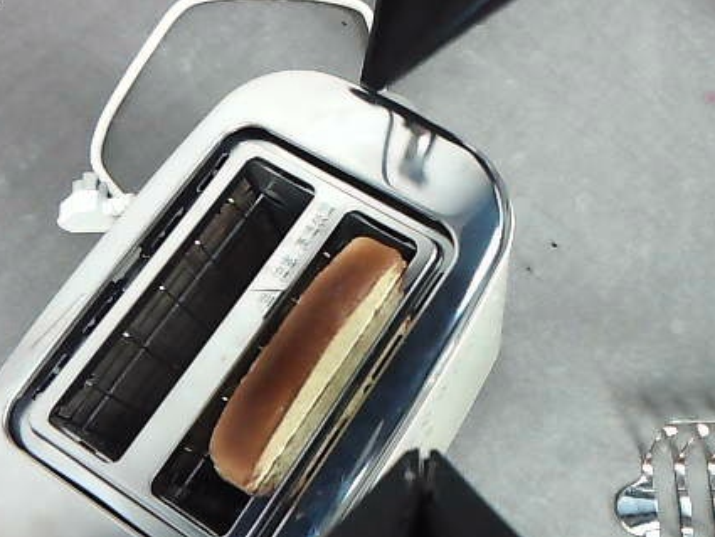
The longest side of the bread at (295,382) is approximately 10.8 centimeters.
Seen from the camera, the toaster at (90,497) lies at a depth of 29.6 centimeters.
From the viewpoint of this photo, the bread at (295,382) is 27.6 centimeters away.
